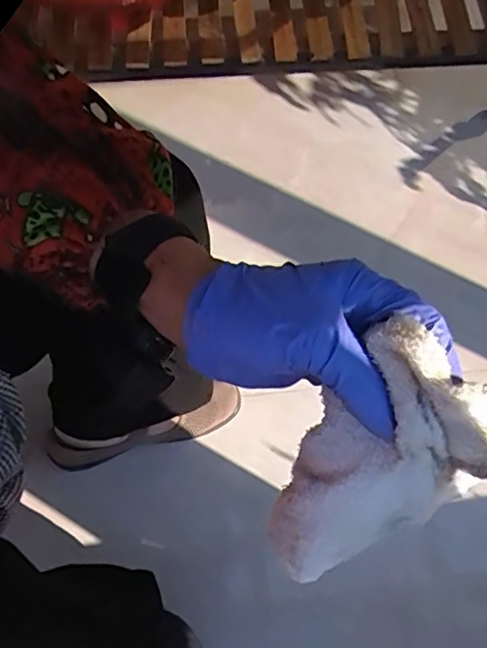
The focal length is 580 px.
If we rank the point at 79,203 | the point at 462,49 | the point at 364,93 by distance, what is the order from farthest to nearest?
the point at 364,93, the point at 462,49, the point at 79,203

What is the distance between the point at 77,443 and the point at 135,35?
0.633 meters

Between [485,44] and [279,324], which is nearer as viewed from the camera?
[279,324]

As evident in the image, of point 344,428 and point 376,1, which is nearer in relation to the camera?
point 344,428

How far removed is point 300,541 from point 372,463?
2.25 inches

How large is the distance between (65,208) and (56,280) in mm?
43

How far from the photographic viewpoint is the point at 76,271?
313mm

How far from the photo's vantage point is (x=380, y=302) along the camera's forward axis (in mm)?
265

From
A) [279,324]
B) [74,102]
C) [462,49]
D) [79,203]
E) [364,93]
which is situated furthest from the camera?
[364,93]

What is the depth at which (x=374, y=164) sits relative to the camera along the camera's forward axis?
96.5cm

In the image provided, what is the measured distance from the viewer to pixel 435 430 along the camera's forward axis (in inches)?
10.02

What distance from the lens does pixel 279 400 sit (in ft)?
2.720

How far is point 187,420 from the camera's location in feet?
2.468

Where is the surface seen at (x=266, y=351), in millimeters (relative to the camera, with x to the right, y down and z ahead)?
(10, 12, 255)

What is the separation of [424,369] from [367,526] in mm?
93

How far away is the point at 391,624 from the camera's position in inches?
99.16

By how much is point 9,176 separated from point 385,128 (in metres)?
0.816

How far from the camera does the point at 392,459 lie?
26.1cm

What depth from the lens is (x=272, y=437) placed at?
0.811 meters

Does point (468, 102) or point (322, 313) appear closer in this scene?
point (322, 313)

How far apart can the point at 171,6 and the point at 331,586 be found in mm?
2371

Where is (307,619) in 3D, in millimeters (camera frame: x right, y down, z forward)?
(269, 1248, 2502)

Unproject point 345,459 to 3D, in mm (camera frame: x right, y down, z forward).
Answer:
(48, 63, 273)
